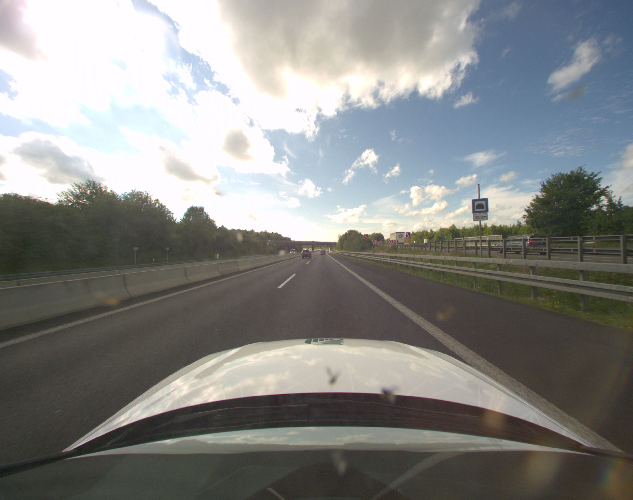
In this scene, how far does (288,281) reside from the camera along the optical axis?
11.9 meters

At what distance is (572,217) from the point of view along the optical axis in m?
26.9

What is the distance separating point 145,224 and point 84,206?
697 centimetres

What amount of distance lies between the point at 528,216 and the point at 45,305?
4168cm

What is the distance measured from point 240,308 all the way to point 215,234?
5931 cm

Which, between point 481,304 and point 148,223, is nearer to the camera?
point 481,304

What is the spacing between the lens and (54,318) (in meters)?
5.53

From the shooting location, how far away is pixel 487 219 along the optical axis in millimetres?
13843

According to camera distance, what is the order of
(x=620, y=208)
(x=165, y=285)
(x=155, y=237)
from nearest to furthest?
(x=165, y=285) → (x=620, y=208) → (x=155, y=237)

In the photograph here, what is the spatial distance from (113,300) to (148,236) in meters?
35.9

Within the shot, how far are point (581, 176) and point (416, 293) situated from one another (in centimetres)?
3231

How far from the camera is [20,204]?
23901 millimetres

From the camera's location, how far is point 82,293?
6.52 m

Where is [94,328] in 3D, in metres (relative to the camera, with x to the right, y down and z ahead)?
(-4.57, 1.59, 4.79)

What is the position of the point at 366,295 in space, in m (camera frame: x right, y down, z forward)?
(1.57, 1.56, 8.07)

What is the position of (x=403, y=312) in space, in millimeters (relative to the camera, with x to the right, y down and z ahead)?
(1985, 1517, 5675)

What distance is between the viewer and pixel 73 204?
33.6 meters

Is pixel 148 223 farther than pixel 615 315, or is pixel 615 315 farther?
pixel 148 223

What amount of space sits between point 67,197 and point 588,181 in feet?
216

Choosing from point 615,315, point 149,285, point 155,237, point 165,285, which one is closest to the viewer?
point 615,315

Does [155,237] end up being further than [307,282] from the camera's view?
Yes

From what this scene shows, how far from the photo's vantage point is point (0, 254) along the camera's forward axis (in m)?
19.6

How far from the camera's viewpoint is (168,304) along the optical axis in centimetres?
698
